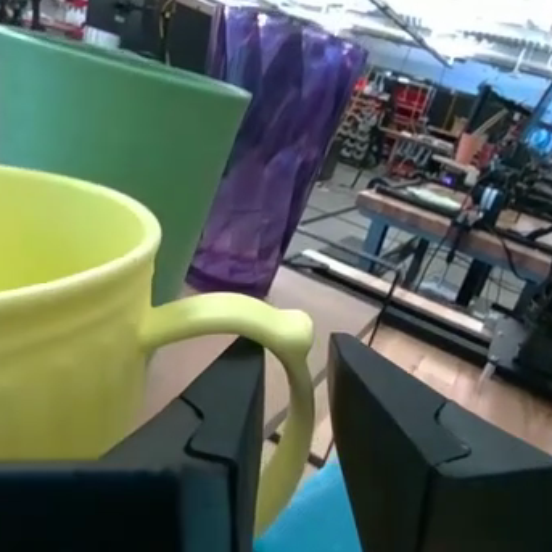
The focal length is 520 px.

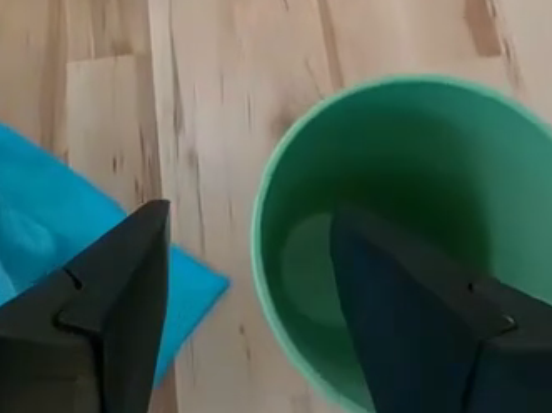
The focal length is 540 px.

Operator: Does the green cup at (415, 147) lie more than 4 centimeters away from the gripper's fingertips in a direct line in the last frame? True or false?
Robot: true
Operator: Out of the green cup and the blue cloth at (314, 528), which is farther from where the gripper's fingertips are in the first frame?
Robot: blue cloth
